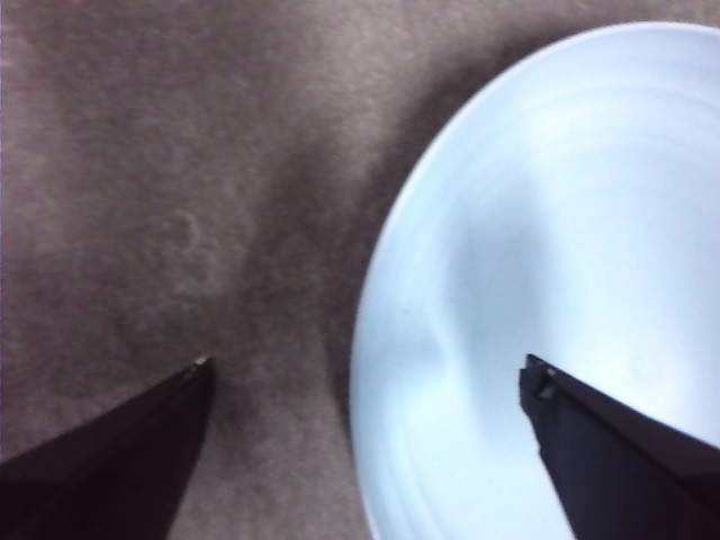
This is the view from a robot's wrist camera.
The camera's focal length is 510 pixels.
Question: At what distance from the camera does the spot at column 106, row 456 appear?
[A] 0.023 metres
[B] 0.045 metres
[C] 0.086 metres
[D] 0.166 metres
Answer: C

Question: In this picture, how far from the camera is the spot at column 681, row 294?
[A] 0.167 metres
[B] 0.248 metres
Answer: A

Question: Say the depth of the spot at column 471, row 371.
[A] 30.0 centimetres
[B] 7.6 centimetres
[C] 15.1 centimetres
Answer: C

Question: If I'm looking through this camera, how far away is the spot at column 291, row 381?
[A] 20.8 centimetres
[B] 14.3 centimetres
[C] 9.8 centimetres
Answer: B

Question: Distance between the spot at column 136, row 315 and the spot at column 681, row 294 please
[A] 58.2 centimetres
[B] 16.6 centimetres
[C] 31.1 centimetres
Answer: B

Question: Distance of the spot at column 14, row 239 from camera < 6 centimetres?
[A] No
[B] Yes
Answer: A

